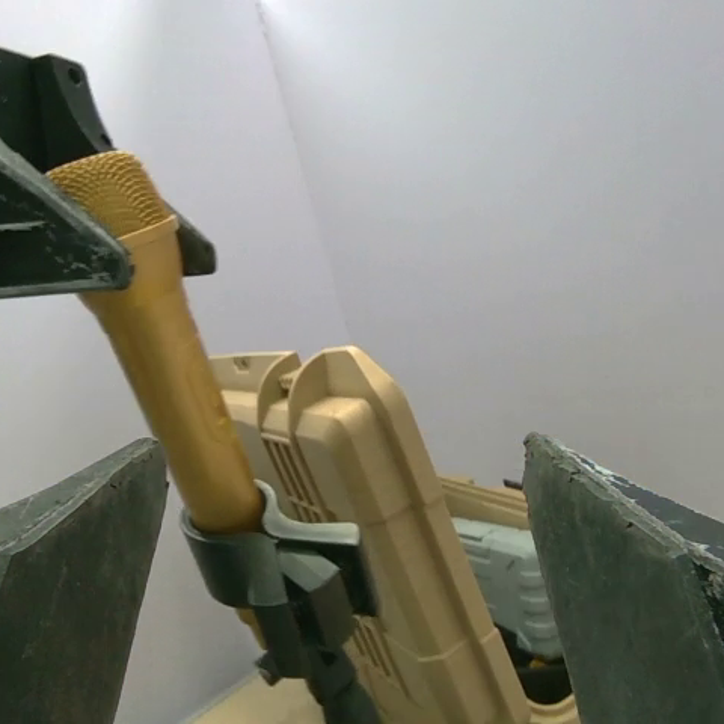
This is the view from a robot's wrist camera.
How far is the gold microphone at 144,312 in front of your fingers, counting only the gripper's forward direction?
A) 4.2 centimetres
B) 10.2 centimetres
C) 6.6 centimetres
B)
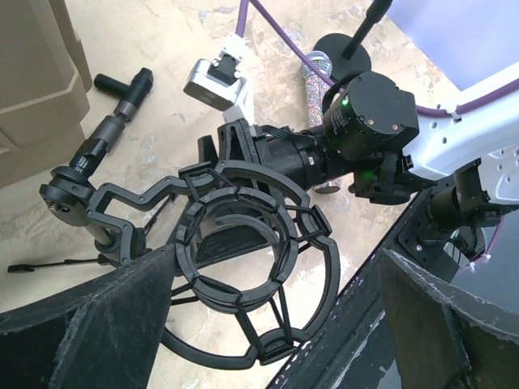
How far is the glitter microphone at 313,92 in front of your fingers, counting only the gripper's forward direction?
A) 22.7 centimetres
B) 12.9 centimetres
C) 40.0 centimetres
C)
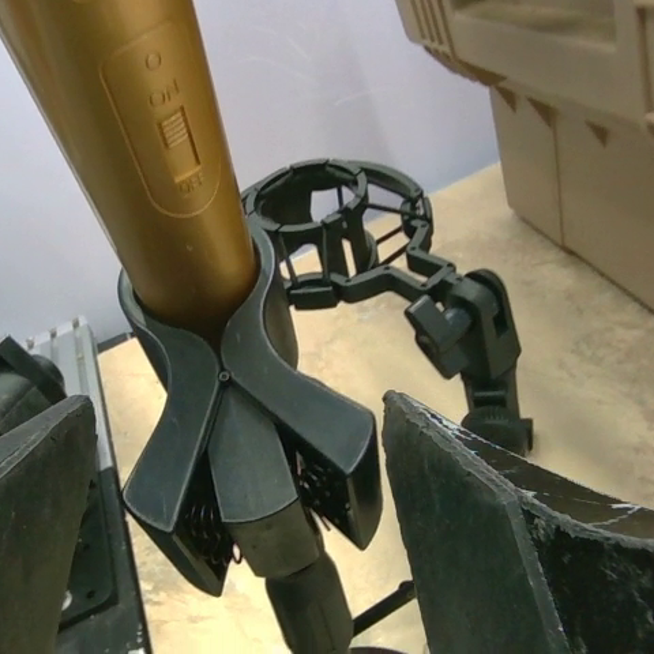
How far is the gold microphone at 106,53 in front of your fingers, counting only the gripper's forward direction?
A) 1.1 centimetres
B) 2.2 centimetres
B)
